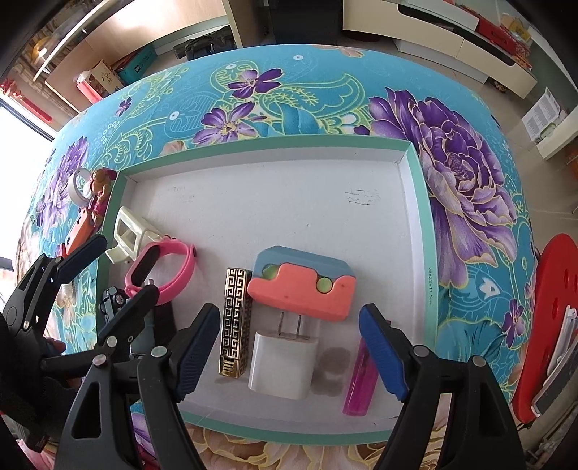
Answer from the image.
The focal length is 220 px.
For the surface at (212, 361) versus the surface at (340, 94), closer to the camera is the surface at (212, 361).
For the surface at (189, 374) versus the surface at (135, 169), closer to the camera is the surface at (189, 374).
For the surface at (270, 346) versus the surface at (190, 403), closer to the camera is the surface at (270, 346).
